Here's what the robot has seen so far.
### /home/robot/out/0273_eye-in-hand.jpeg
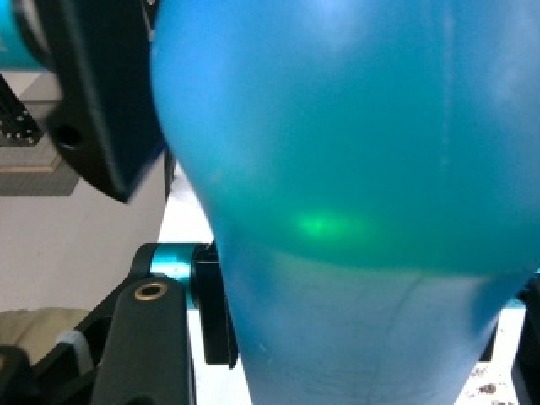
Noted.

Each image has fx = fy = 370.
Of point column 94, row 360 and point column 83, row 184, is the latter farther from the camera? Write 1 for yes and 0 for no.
1
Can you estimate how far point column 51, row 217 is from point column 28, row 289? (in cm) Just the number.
27.9
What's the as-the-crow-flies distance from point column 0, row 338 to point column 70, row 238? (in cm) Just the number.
91.9
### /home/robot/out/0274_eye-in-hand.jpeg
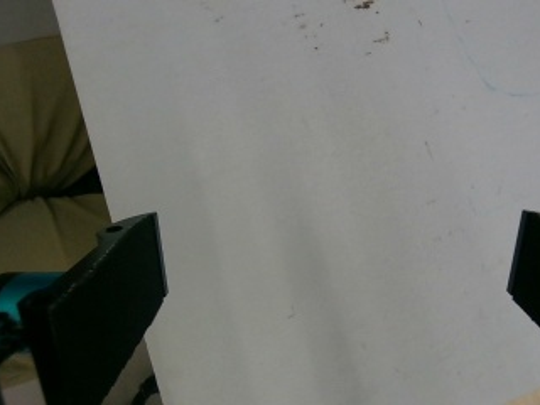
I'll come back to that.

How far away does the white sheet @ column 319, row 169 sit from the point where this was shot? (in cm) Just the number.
26.9
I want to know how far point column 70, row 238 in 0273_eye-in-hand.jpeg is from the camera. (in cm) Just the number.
123.4
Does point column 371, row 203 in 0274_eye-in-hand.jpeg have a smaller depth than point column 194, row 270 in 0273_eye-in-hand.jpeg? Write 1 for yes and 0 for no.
0
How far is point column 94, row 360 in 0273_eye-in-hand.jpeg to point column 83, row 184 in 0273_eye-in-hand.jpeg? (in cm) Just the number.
148.1
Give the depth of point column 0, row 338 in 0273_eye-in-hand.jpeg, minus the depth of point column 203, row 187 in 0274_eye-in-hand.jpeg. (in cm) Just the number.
12.3
